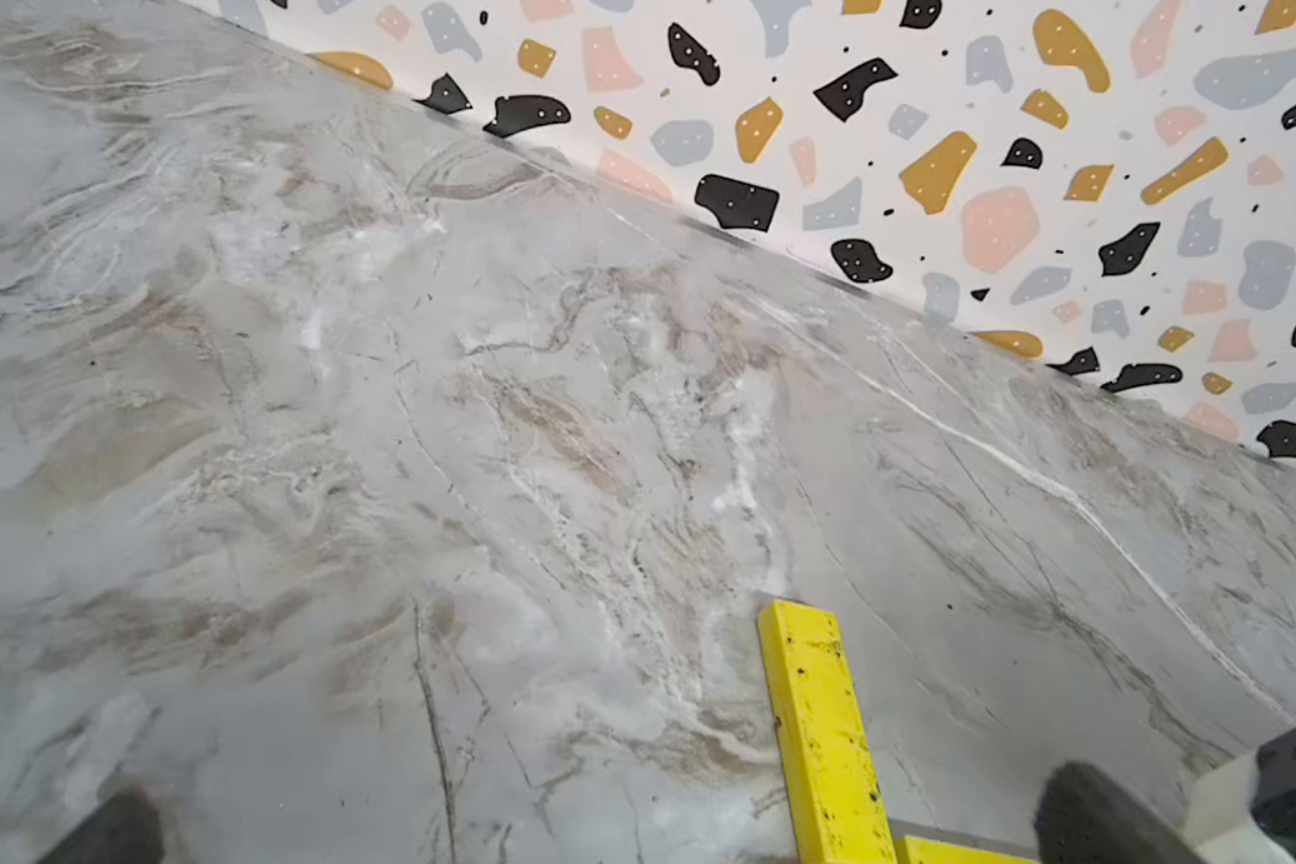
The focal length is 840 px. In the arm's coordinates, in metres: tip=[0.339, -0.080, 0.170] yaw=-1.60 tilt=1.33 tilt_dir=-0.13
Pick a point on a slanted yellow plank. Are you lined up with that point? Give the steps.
Slanted yellow plank: pixel (829, 769)
Where the gripper would land if lowered straight down: below the picture
Offset right in the picture ≈ 0.156 m
Offset up in the picture ≈ 0.090 m
Picture right, in the arm's axes = (cos(yaw), sin(yaw)) = (cos(-1.60), sin(-1.60)) = (-0.029, -1.000)
Picture up, in the arm's axes = (-sin(yaw), cos(yaw)) = (1.000, -0.029)
Move = offset right × picture right + offset up × picture up = 0.156 × (-0.029, -1.000) + 0.090 × (1.000, -0.029) = (0.085, -0.159) m
Goal = tip + move = (0.339, -0.080) + (0.085, -0.159) = (0.424, -0.239) m
Length of the move = √(0.085² + (-0.159)²) = 0.180 m
Lined up (within 0.02 m)? 0.180 ≥ 0.02, so no
